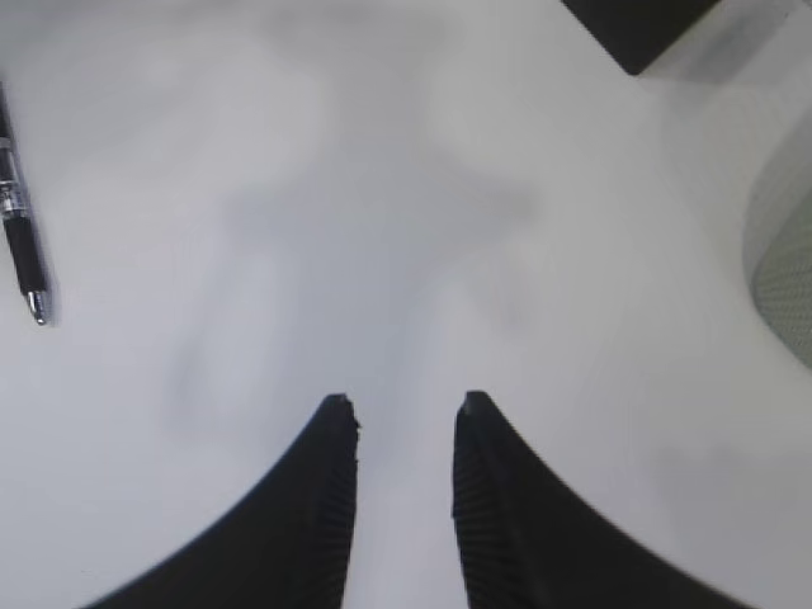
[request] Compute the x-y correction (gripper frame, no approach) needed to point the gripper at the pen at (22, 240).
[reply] Left: 18.4 centimetres, down: 3.7 centimetres
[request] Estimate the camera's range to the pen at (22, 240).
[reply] Approximately 31.0 centimetres
